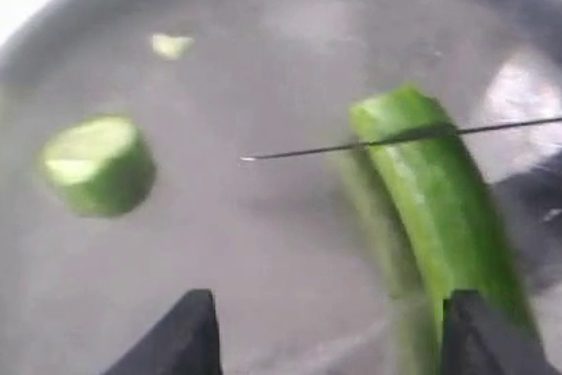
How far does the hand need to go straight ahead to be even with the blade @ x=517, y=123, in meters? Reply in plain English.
Counting only the direction the gripper points, the blade @ x=517, y=123 is ahead of the jaw tips by 0.115 m.
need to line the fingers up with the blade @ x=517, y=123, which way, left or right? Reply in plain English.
To line up with the blade @ x=517, y=123, the gripper must shift right.
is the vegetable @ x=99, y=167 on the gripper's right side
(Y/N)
N
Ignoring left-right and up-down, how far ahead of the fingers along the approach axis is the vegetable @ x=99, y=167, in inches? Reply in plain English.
The approach depth from the fingertips to the vegetable @ x=99, y=167 is about 2.7 in.
